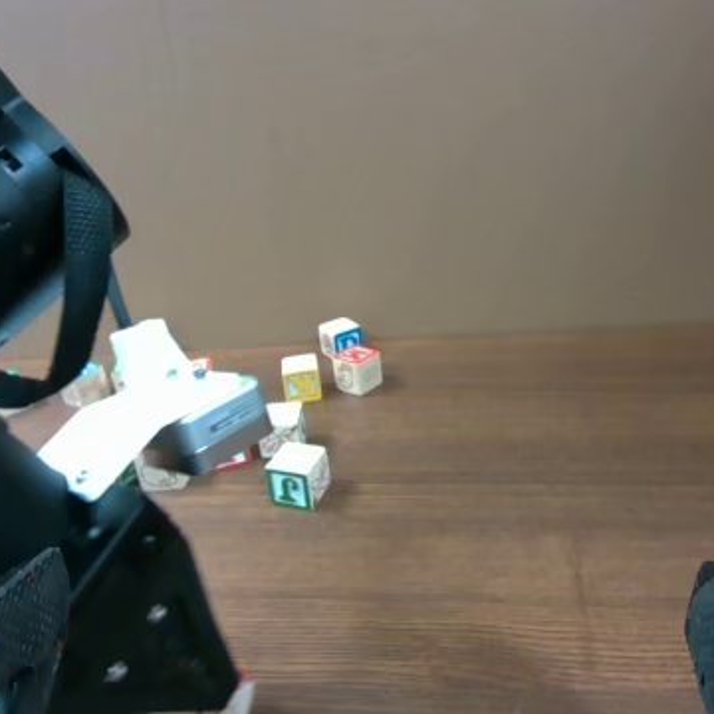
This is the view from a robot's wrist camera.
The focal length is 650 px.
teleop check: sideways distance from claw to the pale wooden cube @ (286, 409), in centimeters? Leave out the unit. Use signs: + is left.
6.9
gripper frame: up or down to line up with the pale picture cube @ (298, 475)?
down
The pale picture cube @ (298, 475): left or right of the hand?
left
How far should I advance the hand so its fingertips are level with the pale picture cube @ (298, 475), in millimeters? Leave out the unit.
260
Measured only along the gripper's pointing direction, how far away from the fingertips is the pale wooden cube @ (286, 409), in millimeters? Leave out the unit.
336
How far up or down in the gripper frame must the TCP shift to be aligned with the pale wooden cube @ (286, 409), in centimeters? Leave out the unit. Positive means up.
-15.8
